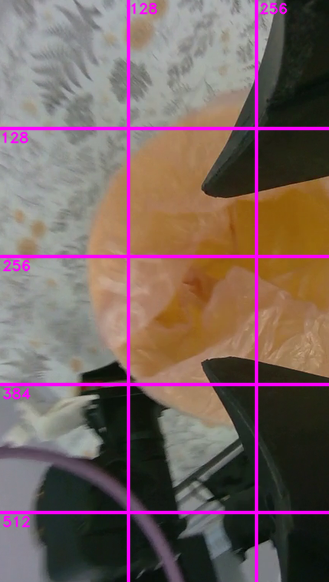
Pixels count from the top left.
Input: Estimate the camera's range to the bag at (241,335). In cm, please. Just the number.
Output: 26.3
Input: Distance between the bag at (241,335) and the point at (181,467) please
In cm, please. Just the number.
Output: 40.7
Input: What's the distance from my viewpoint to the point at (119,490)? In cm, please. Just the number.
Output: 23.0
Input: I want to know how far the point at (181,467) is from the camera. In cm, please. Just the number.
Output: 57.1
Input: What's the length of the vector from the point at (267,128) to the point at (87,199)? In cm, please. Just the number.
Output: 45.9
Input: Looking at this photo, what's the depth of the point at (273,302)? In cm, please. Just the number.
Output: 26.4
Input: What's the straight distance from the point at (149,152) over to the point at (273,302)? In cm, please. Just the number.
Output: 15.0
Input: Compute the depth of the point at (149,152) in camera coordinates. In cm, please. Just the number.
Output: 24.0
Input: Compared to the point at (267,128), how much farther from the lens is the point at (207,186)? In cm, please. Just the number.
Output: 5.5
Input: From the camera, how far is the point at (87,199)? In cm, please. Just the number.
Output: 50.2
